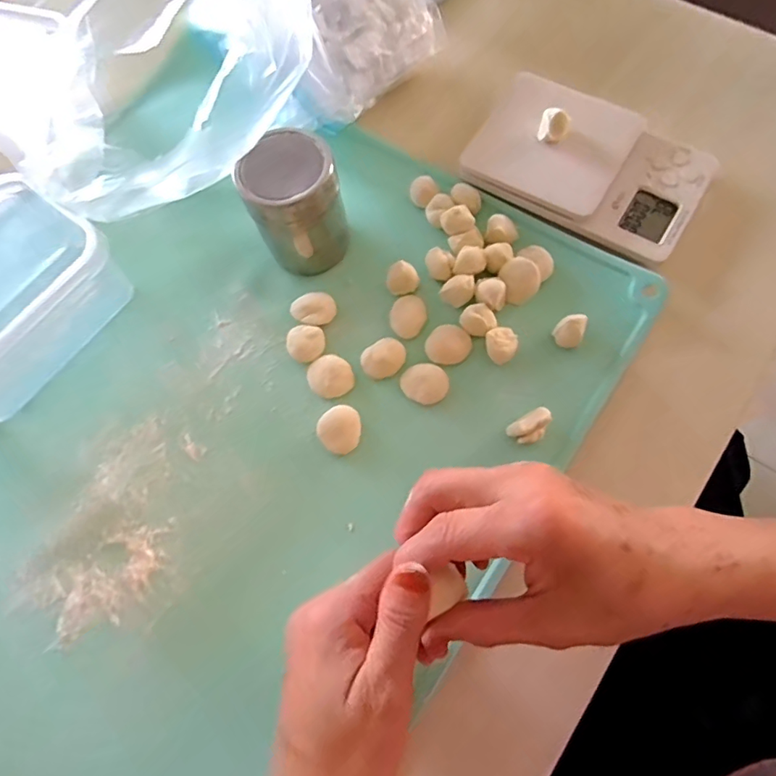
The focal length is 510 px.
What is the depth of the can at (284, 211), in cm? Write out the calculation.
Edges: (265, 134), (333, 267)
Actual size ≈ 10.8 cm
Size in pixels = √((333 − 265)² + (267 − 134)²) = 149 px
Distance from the camera = focal length × actual size ÷ size in pixels = 510 × 10.8 ÷ 149 = 37.0 cm
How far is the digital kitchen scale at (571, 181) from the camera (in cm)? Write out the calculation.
Edges: (488, 117), (691, 218)
Actual size ≈ 17.7 cm
Size in pixels = √((691 − 488)² + (218 − 117)²) = 227 px
Distance from the camera = focal length × actual size ÷ size in pixels = 510 × 17.7 ÷ 227 = 39.8 cm
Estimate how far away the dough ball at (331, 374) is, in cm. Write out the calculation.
Edges: (306, 377), (355, 377)
Actual size ≈ 3.5 cm
Size in pixels = 355 − 306 = 49 px
Distance from the camera = focal length × actual size ÷ size in pixels = 510 × 3.5 ÷ 49 = 36.4 cm
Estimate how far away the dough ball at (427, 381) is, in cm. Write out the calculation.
Edges: (399, 384), (449, 384)
Actual size ≈ 3.6 cm
Size in pixels = 449 − 399 = 50 px
Distance from the camera = focal length × actual size ÷ size in pixels = 510 × 3.6 ÷ 50 = 36.7 cm
